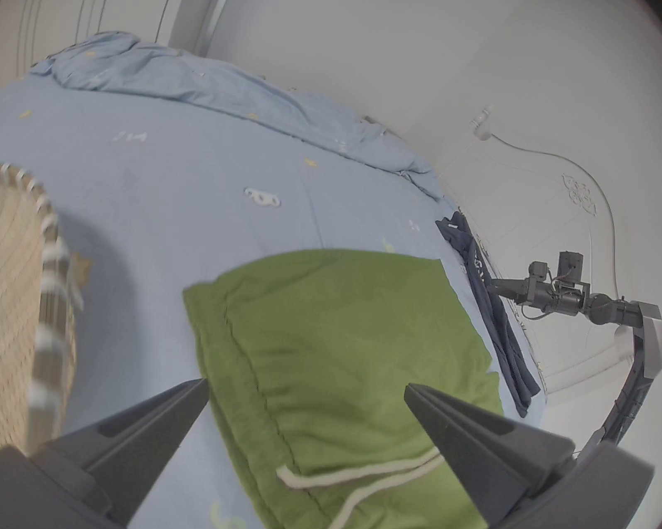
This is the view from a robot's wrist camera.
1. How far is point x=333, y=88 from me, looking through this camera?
Roughly 121.7 centimeters
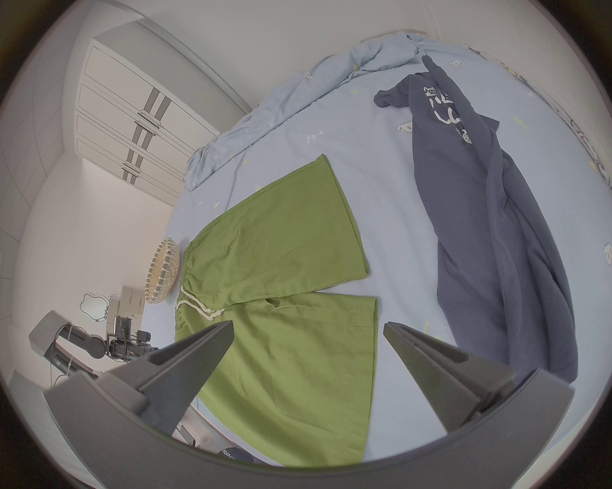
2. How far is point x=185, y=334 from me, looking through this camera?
Roughly 32.5 centimeters
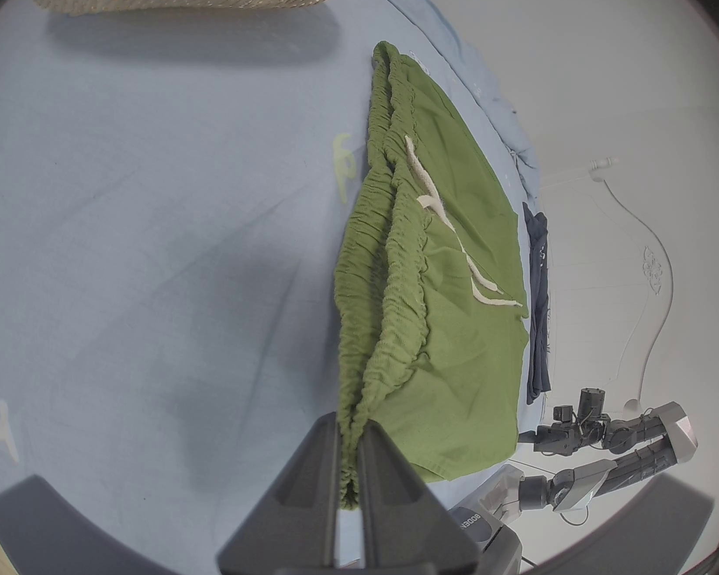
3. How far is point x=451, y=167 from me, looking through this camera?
Roughly 20.1 centimeters
